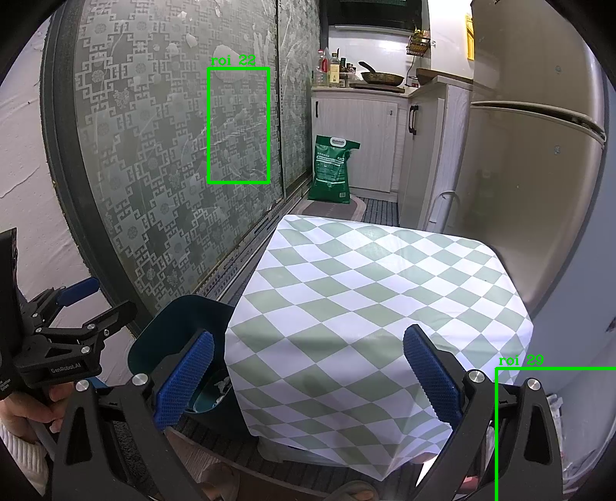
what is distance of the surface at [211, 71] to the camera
47.4 cm
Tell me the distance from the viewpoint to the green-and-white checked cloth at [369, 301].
21.5 cm
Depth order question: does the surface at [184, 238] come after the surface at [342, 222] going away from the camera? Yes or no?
yes
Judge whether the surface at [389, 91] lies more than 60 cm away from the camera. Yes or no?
yes
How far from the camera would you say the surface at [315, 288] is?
23.3 cm
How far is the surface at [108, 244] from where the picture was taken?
34.5 cm
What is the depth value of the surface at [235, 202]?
79.6 cm
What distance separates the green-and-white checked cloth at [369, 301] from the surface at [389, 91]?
141.6 cm
